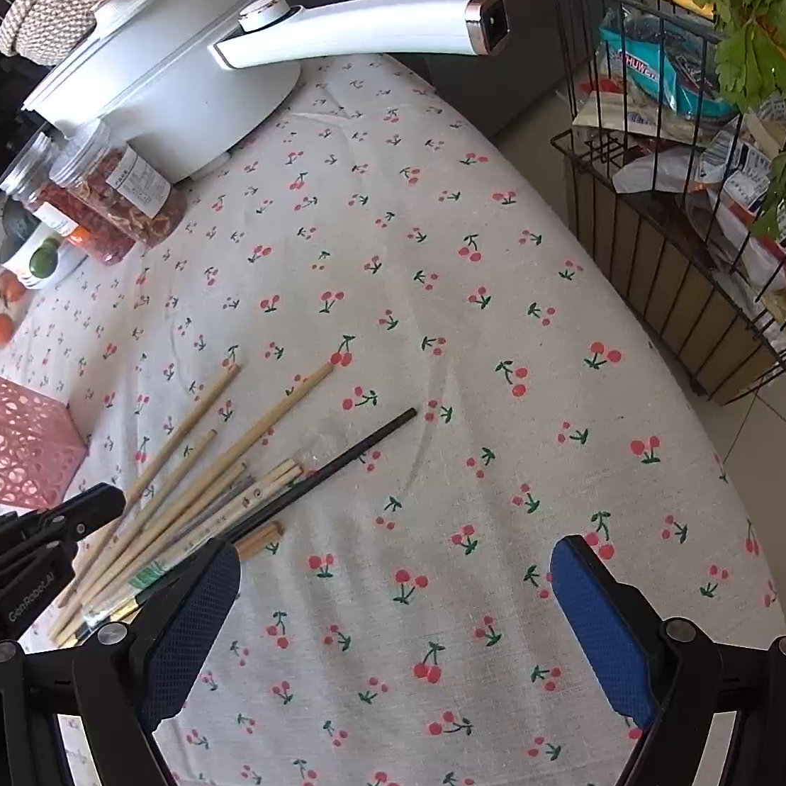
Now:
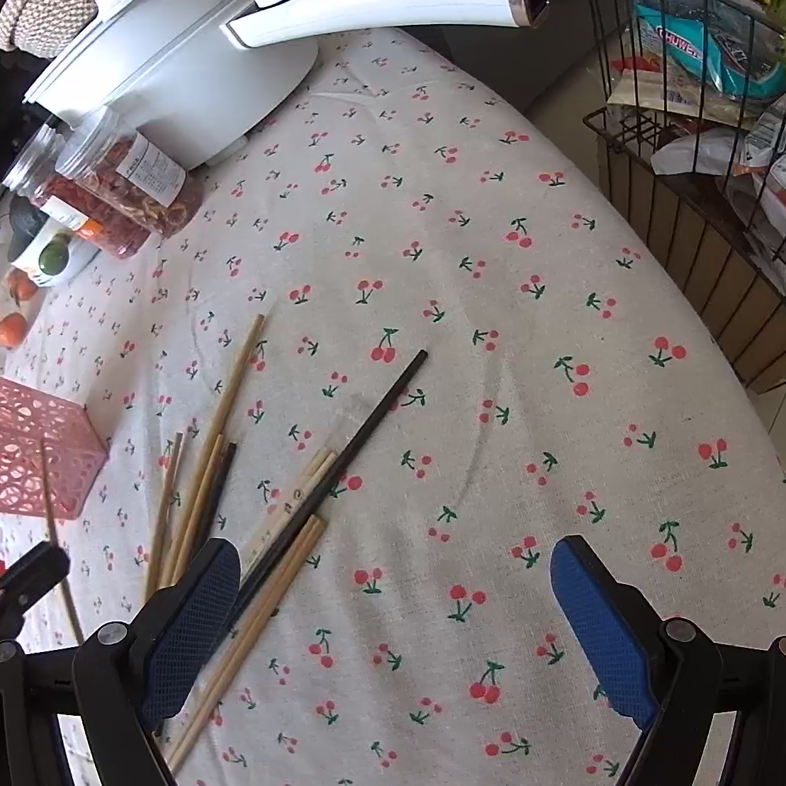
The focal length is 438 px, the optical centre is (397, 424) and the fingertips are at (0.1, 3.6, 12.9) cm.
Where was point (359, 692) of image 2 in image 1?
[312, 672]
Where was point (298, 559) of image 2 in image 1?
[258, 546]
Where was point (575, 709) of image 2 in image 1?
[514, 690]
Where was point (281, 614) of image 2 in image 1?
[242, 598]
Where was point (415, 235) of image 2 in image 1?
[376, 250]
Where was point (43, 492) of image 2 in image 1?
[25, 484]
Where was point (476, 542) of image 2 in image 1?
[419, 530]
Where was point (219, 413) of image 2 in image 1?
[193, 413]
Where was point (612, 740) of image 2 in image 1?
[551, 723]
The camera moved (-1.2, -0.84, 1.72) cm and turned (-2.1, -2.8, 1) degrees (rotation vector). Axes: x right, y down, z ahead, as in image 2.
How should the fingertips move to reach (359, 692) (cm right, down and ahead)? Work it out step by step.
Match in image 1: (312, 672)
Lens distortion: too large to triangulate
Depth ≈ 16.3 cm
Right of the camera ≈ -1.6 cm
Down from the camera ≈ 11.6 cm
Offset = (right, down, depth) - fingertips = (-1.6, 11.6, 16.3) - (0.1, 3.6, 12.9) = (-1.7, 8.0, 3.4) cm
Is that point where the fingertips would close? no
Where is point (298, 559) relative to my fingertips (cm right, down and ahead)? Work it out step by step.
Match in image 1: (258, 546)
Lens distortion: small
With the camera's turn undone = (258, 546) rotated by (2.1, 2.8, -1) degrees = (284, 529)
Disparity in y = 529 - 559 = -30 px
Pixels from centre = 529 - 424 = 105 px
Depth = (focal length · move down - pixels from centre · move ahead) / disparity = (438 · (-0.84) - 105 · 1.72) / (-30) = (-367.92 - 180.6) / (-30) = -548.52 / (-30) = 18.3 cm
Right of the camera ≈ -4.4 cm
Down from the camera ≈ 5.9 cm
Offset = (right, down, depth) - fingertips = (-4.4, 5.9, 18.3) - (0.1, 3.6, 12.9) = (-4.5, 2.3, 5.4) cm
Is that point where the fingertips would close? no
